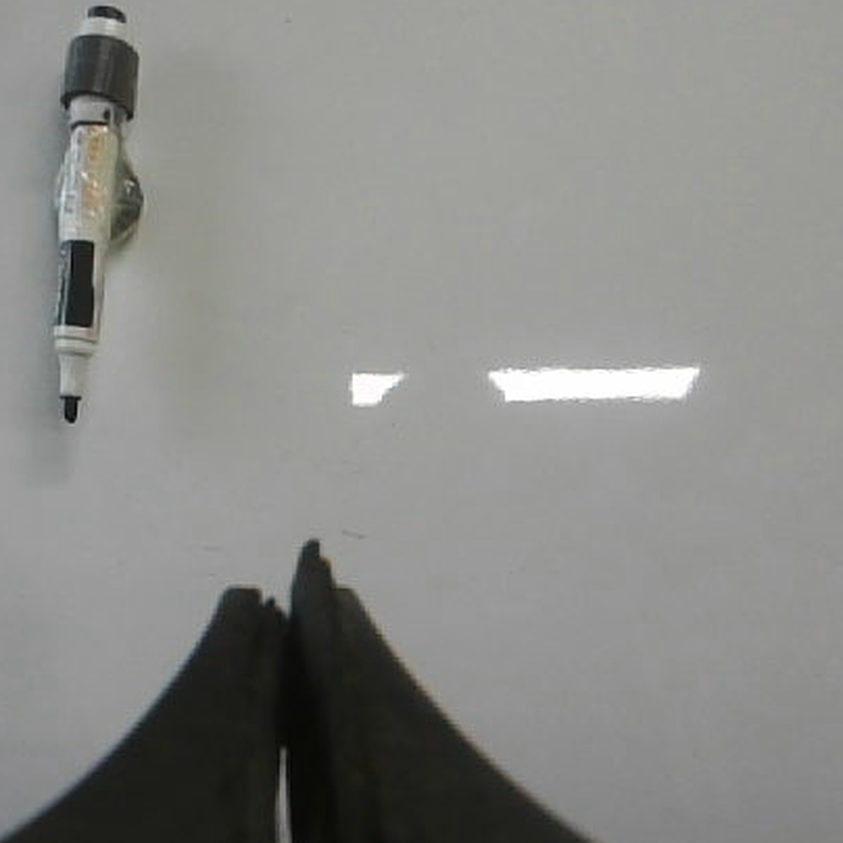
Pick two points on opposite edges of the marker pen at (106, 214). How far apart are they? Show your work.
Physical size ≈ 2.9 cm
Opposite edges: (56, 213), (139, 215)
Size in the image = sqrt((139 - 56)^2 + (215 - 213)^2) = 83 px
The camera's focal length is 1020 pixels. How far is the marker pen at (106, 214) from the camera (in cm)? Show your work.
Depth = focal length * physical size / size in the image = 1020 * 2.9 / 83 = 35.6 cm
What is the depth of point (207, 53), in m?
0.359
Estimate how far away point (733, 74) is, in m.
0.359
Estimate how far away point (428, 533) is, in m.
0.353
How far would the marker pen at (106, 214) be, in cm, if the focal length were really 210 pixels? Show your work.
Depth = focal length * physical size / size in the image = 210 * 2.9 / 83 = 7.3 cm
